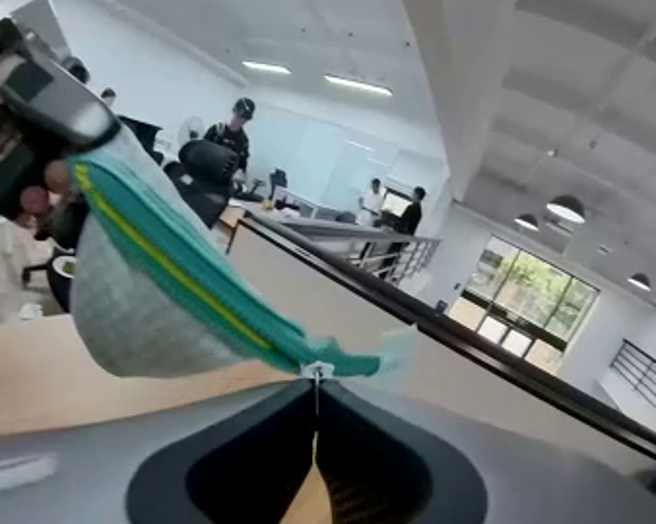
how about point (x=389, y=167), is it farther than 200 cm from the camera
yes
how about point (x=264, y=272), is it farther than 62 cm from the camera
yes
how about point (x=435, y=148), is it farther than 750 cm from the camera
no
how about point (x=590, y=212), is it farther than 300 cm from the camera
yes
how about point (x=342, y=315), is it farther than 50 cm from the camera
yes
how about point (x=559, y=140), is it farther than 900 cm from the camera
no
